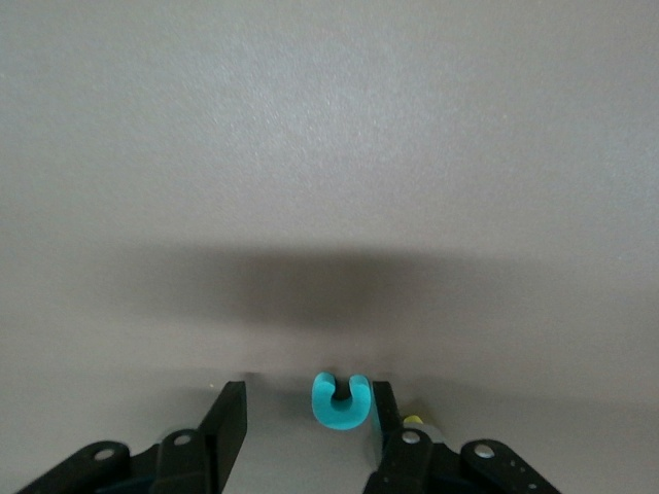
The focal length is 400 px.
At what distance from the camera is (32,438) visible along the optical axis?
17.0 cm

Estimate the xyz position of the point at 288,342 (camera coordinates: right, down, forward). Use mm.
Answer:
(-18, 38, 166)

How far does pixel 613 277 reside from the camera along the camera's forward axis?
165 millimetres

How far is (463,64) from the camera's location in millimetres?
151

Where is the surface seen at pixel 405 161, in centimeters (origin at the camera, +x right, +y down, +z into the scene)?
(2.8, -3.5, 15.6)

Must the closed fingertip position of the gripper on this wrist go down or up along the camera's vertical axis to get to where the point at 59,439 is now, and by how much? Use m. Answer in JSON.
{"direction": "down", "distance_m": 0.019}

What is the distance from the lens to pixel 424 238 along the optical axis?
0.161 meters

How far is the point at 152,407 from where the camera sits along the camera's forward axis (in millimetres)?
169

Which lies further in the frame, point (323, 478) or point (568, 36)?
point (323, 478)

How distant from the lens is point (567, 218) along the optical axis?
0.161m

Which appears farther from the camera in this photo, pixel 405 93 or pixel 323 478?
pixel 323 478

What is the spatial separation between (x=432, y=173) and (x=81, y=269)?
14.6 cm

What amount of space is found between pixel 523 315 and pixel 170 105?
165 mm

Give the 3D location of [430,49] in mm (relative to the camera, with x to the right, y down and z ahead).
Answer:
(37, -76, 150)

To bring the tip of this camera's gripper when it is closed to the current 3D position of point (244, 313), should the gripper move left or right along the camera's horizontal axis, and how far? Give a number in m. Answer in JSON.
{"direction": "left", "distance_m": 0.026}

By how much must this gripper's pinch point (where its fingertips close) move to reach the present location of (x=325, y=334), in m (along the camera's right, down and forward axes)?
(0.007, -0.027, 0.002)

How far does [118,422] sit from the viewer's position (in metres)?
0.170

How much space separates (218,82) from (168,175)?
40 millimetres

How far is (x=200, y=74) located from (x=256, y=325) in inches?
3.96

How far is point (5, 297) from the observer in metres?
0.161

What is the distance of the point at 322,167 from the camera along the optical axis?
156mm

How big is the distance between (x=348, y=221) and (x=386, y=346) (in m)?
0.055

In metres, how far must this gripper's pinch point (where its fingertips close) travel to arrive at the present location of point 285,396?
0.011

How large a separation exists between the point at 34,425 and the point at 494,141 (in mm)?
224
